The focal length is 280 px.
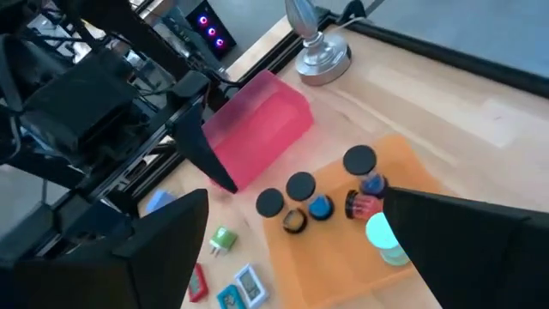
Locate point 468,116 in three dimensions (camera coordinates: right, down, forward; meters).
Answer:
(0.318, -0.059, 0.448)

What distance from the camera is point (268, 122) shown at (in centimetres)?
66.1

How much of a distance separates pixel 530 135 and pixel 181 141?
472 mm

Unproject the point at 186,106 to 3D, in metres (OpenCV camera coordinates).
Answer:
(-0.071, -0.038, 0.229)

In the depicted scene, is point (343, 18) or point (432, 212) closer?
point (432, 212)

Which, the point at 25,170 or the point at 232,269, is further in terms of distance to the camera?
the point at 25,170

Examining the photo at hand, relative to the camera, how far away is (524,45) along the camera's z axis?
1.326m

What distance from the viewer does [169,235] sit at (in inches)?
2.99

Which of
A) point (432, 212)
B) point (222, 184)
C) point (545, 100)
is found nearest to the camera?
point (432, 212)

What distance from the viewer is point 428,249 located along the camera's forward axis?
0.269 ft

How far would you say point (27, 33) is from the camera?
224 millimetres

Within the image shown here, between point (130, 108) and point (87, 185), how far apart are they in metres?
0.064

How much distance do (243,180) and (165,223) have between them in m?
0.503

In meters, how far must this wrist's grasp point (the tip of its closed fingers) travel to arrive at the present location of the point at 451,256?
0.052

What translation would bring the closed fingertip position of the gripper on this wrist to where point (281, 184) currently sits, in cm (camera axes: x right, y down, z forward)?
(0.7, 4.5, 44.5)

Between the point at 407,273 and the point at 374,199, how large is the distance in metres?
0.107

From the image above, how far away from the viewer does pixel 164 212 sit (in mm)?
83

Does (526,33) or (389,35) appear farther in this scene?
(526,33)

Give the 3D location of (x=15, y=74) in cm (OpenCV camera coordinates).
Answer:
(-18.2, -5.5, 19.5)

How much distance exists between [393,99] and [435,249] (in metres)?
0.508

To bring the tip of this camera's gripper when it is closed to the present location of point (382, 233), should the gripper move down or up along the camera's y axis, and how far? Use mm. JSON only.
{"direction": "down", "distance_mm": 76}

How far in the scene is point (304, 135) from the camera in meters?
0.591

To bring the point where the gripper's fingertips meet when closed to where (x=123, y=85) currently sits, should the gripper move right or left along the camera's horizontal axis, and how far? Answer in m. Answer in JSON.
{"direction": "left", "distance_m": 0.109}

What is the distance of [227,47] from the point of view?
2.719 meters

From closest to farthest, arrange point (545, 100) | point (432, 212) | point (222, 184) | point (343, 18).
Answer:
point (432, 212) → point (222, 184) → point (545, 100) → point (343, 18)

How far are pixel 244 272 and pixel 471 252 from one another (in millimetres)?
463

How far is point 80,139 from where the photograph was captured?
0.594 feet
